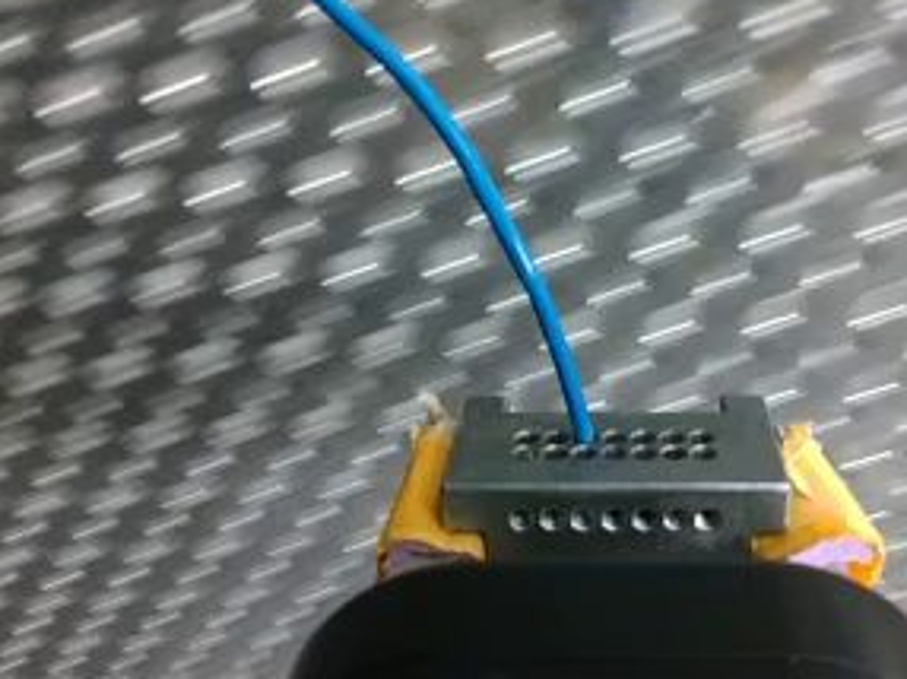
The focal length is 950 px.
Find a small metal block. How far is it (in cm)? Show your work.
Position in the image: (673, 490)
Endpoints: (448, 479), (784, 479)
Size in pixels = 784 - 448 = 336 px
Real size: about 4.3 cm
Distance from the camera = focal length * real size / size in pixels = 950 * 4.3 / 336 = 12.2 cm
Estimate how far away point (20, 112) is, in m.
0.17
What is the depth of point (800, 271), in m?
0.18
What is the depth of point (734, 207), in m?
0.17
